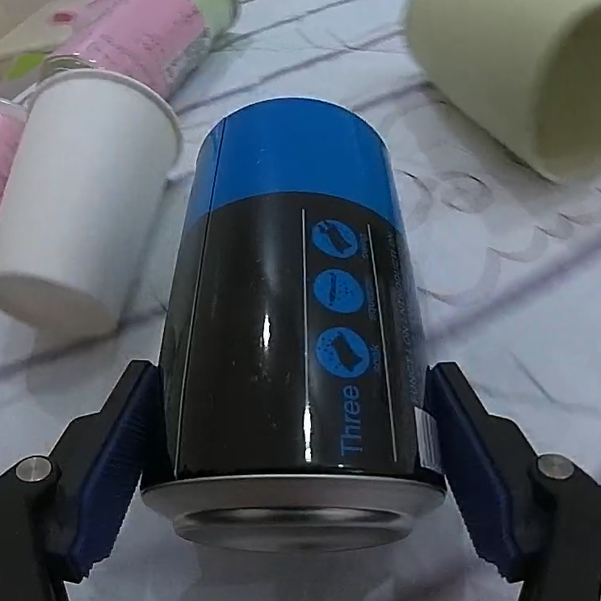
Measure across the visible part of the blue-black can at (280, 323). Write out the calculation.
Physical size ≈ 5.7 cm
Edges: (166, 323), (419, 323)
Size in the image = 419 - 166 = 253 px
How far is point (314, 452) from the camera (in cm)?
7.8
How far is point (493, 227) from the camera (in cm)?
17.6
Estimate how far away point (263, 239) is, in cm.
10.7
